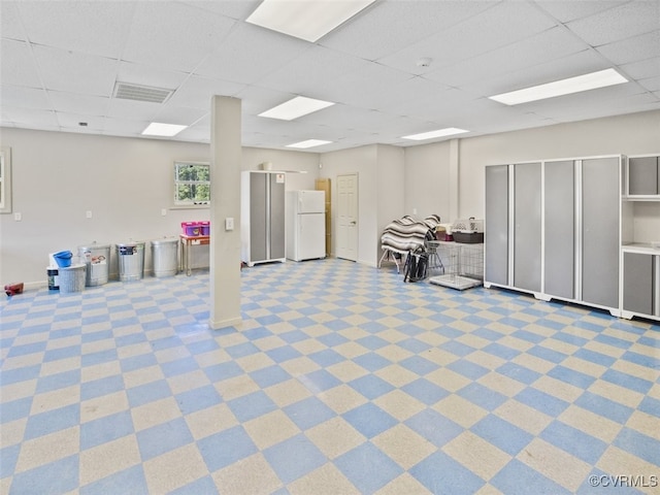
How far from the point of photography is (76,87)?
148 inches

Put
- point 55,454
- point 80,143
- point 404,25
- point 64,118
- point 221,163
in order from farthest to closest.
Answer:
point 80,143, point 64,118, point 221,163, point 404,25, point 55,454

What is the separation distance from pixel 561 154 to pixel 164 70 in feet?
17.9

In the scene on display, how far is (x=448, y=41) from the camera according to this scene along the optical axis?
270cm

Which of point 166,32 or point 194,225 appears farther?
point 194,225

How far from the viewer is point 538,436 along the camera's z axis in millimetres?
2203

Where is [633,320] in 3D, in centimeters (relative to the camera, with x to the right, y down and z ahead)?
(352, 84, 427)

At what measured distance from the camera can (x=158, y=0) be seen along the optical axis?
2.15 meters

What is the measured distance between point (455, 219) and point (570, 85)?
136 inches

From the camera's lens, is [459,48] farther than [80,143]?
No

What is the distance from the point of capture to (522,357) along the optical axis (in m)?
3.29

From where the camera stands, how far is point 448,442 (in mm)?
2154

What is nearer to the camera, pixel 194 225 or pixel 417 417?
pixel 417 417

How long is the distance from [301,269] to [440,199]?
10.3ft

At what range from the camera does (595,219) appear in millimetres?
4551

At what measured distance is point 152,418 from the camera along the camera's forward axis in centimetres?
241

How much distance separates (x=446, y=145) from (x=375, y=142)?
137cm

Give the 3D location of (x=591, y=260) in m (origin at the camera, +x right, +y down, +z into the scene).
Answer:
(3.26, 0.16, 4.60)

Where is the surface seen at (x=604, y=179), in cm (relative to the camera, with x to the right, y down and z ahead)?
(332, -82, 445)

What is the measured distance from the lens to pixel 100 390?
9.06 feet

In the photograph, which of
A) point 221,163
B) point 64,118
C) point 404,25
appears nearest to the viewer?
point 404,25

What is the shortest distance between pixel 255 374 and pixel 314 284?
3218 millimetres

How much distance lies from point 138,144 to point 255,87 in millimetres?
4190
